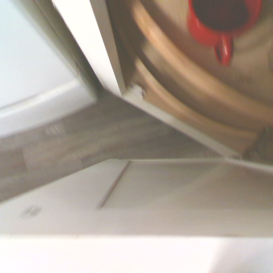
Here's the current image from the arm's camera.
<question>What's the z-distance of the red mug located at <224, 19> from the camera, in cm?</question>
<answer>Approximately 45.2 cm.</answer>
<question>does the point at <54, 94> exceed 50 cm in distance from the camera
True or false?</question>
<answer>true</answer>
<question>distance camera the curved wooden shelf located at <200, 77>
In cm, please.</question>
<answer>Its depth is about 47.1 cm.</answer>
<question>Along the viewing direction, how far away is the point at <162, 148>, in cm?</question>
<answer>About 94.2 cm.</answer>
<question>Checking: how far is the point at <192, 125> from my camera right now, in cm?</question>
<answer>I'd estimate 84.2 cm.</answer>
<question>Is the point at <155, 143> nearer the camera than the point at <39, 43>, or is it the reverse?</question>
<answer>The point at <39, 43>.</answer>
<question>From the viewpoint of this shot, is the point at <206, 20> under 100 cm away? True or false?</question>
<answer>true</answer>
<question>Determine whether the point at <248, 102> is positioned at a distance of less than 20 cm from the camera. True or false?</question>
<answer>false</answer>
